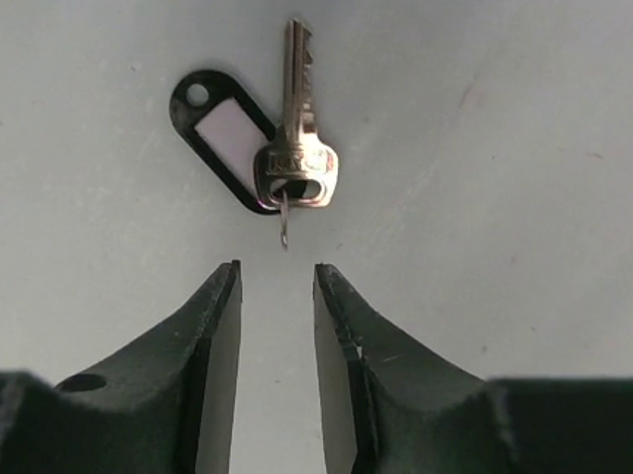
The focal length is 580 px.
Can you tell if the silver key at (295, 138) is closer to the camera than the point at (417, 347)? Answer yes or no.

No

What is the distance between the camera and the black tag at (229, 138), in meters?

0.163 m

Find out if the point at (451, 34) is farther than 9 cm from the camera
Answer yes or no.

Yes

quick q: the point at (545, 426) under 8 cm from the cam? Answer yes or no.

Yes

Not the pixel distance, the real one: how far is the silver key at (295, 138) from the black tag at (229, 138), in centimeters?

1.9 cm

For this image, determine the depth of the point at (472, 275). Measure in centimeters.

19.1 cm

